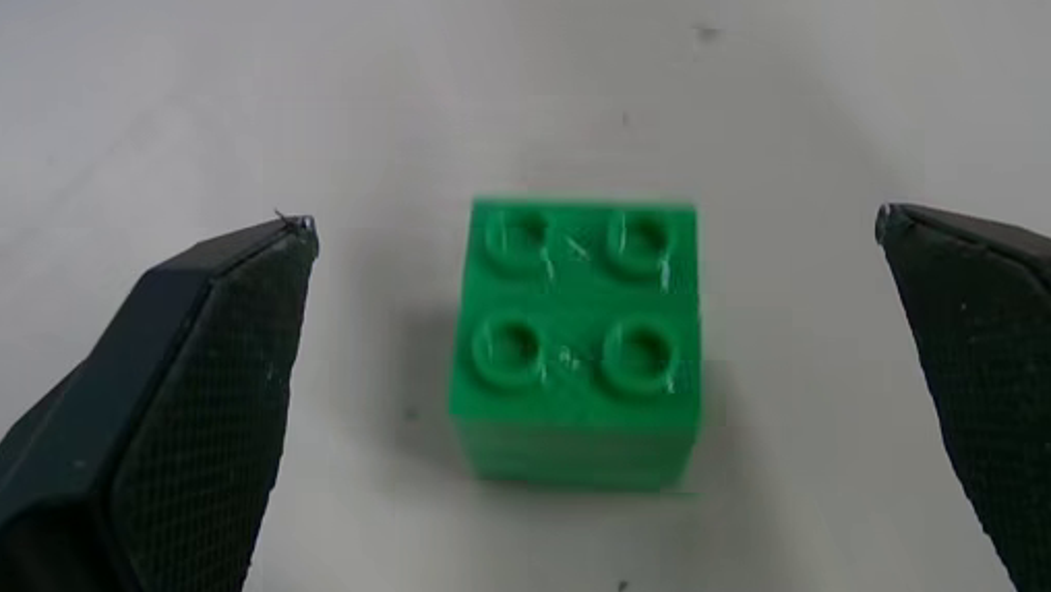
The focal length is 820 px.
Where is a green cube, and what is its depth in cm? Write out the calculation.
Position in the image: (582, 342)
Endpoints: (455, 341), (699, 348)
Span in the image = sqrt((699 - 455)^2 + (348 - 341)^2) = 244 px
True span ≈ 3.4 cm
Depth = focal length * true span / span in the image = 820 * 3.4 / 244 = 11.4 cm
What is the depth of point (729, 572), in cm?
12.5
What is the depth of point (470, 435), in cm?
11.7
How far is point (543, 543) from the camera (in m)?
0.13
